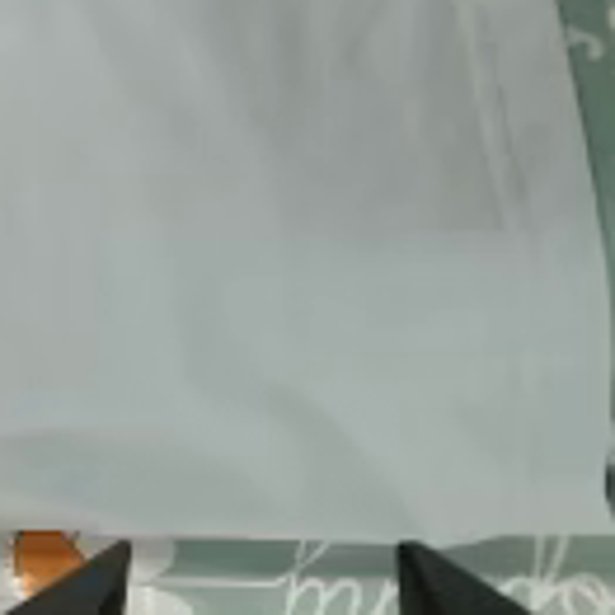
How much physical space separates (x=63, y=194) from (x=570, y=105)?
0.497 ft

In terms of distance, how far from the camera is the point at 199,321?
299 mm

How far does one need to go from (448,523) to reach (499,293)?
0.060 meters

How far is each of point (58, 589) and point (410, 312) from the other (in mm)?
121

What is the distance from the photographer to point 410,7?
244mm

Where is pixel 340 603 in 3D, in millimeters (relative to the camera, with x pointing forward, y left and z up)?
(285, -9, -79)

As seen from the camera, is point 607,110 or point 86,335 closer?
point 607,110

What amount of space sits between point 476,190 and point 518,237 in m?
0.014

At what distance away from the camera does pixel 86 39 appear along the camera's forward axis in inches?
11.77

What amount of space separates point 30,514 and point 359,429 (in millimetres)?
130

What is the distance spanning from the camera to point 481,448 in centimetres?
25.4

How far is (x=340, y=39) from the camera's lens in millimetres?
255

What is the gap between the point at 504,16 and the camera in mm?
231

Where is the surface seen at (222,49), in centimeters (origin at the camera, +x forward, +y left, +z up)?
(27.5, 2.1, 6.5)

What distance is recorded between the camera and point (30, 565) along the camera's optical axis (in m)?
0.347

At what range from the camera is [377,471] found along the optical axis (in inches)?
10.65

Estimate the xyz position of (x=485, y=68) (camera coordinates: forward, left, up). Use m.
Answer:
(0.236, -0.038, 0.051)

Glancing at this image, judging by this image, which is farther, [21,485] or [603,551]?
[21,485]

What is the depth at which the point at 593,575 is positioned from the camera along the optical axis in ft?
0.803

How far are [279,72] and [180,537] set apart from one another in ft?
0.444
